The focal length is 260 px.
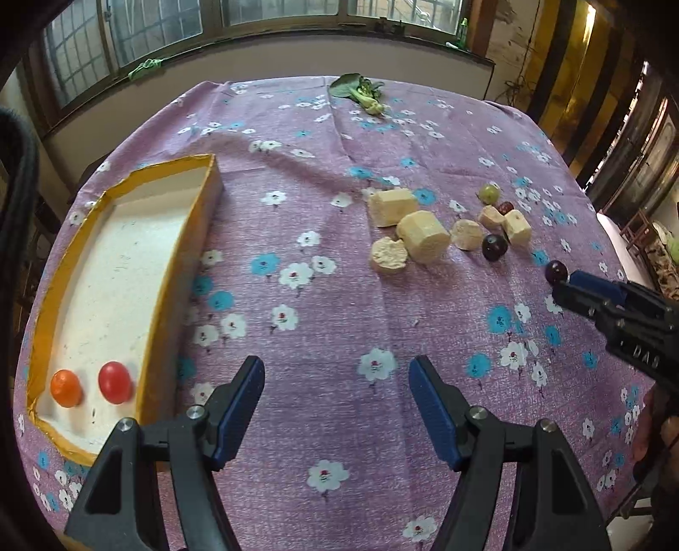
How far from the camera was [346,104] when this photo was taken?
38.5 cm

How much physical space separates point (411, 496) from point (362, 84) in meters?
0.593

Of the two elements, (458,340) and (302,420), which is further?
(458,340)

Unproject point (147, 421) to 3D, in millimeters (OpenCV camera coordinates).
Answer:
(-110, 76, 109)

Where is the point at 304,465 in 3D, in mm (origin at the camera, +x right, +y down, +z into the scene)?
(-20, 110, 138)

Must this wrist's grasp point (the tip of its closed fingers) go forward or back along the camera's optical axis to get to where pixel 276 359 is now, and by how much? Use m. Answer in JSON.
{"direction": "forward", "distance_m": 0.043}

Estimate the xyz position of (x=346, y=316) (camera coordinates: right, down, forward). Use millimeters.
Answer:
(8, 18, 191)

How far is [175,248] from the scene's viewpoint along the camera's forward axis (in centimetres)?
15.8

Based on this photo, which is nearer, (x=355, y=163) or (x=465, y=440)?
(x=465, y=440)

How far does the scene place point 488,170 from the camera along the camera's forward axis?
11.92 inches

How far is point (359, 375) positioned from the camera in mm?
170

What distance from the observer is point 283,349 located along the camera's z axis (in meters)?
0.177

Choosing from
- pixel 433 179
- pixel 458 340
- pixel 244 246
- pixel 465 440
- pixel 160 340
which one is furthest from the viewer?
pixel 433 179

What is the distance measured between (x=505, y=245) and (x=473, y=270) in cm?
4.7

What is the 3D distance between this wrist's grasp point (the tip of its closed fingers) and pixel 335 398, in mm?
46

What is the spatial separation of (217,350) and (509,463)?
24.0 centimetres

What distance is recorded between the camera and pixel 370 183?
0.242m

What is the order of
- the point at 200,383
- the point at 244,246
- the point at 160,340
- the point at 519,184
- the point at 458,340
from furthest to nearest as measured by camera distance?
the point at 519,184, the point at 244,246, the point at 458,340, the point at 200,383, the point at 160,340

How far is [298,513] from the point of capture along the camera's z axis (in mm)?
120

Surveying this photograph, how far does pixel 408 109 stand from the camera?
1.274 feet

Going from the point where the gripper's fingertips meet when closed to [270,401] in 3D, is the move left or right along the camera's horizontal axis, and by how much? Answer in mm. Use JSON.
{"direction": "left", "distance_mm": 42}

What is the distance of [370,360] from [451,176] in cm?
25.1

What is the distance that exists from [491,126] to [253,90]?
52.9 cm

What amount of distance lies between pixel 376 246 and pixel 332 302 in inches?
2.26

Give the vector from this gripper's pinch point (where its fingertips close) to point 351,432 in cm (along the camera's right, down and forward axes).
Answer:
(1.1, 5.6, 2.0)

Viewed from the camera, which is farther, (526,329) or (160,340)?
(526,329)

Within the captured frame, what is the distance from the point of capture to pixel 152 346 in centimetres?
12.5
